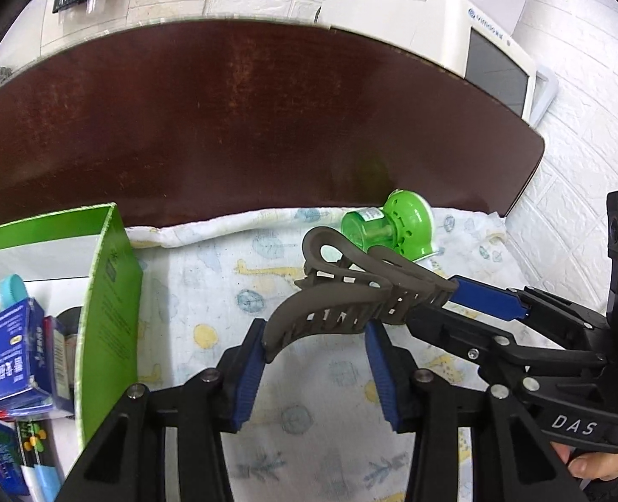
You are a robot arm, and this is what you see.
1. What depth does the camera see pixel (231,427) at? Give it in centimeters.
Roughly 6.4 cm.
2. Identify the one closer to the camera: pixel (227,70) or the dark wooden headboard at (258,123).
It's pixel (227,70).
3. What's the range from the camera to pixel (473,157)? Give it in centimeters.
That's 23.7 cm.
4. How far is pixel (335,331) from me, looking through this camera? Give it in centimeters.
Somewhere near 12.5 cm.
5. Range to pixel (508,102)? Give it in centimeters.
Roughly 25.5 cm from the viewpoint.
